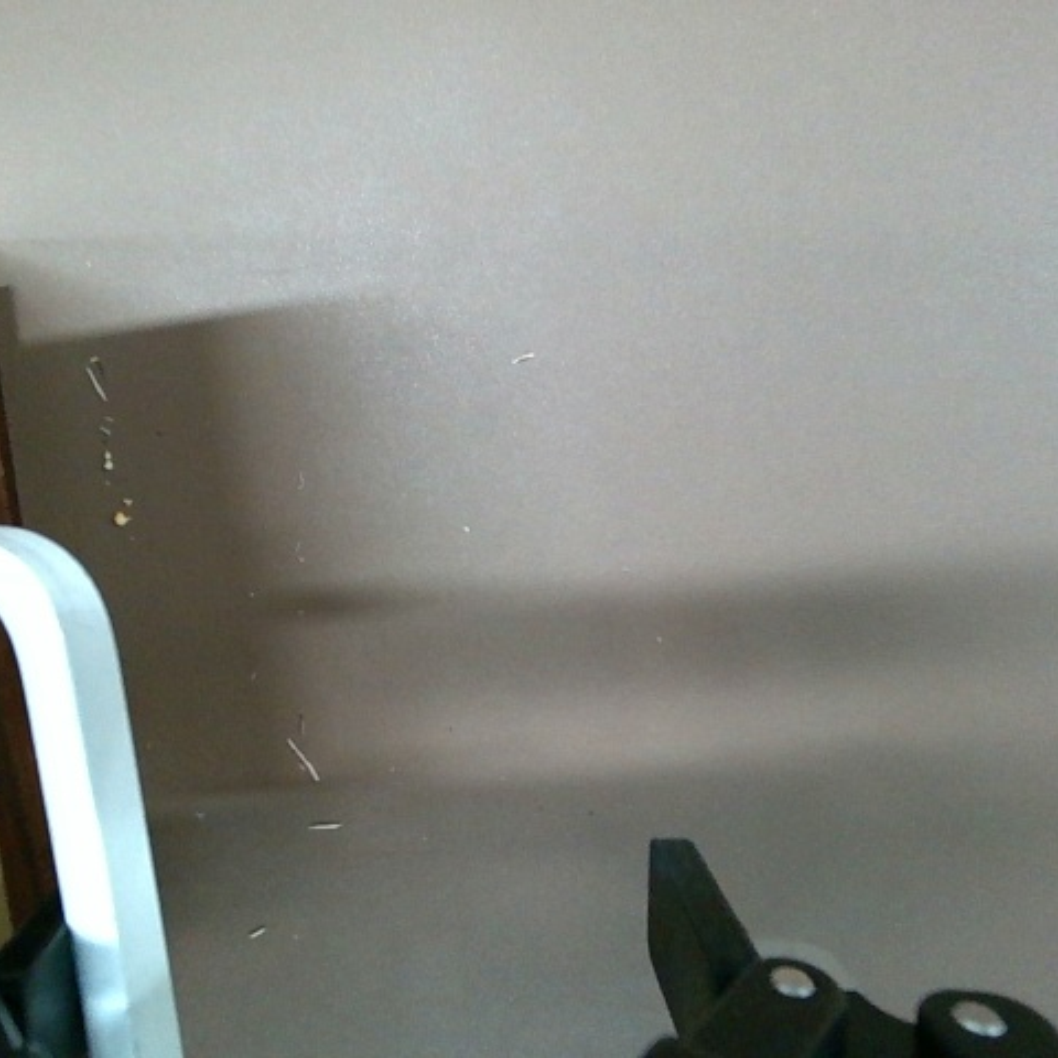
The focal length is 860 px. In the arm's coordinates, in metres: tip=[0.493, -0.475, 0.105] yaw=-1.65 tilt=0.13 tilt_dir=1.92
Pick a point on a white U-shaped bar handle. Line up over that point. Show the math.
White U-shaped bar handle: pixel (45, 600)
Going straight down, the gripper lands at: (462, 677)
Error right in the image ≈ -0.036 m
Error up in the image ≈ 0.061 m
Image right, in the arm's axes = (cos(yaw), sin(yaw)) = (cos(-1.65), sin(-1.65)) = (-0.079, -0.997)
Image up, in the arm's axes = (-sin(yaw), cos(yaw)) = (0.997, -0.079)
Move = error right × image right + error up × image up = -0.036 × (-0.079, -0.997) + 0.061 × (0.997, -0.079) = (0.064, 0.031) m
New position = tip + move = (0.493, -0.475) + (0.064, 0.031) = (0.557, -0.444) m
Distance to move = √(0.064² + 0.031²) = 0.071 m
Lined up already (within 0.02 m)? 0.071 ≥ 0.02, so no
